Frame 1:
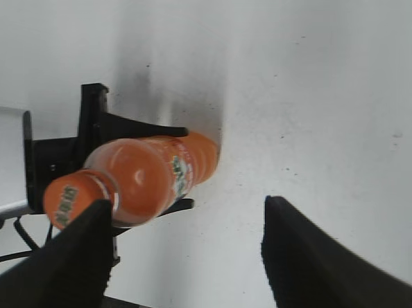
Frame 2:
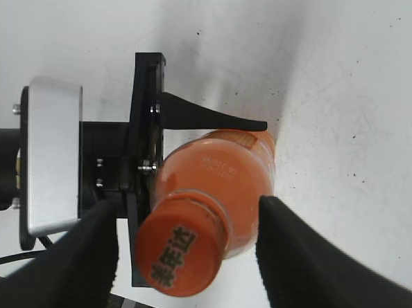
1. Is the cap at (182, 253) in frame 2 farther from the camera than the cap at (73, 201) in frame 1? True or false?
False
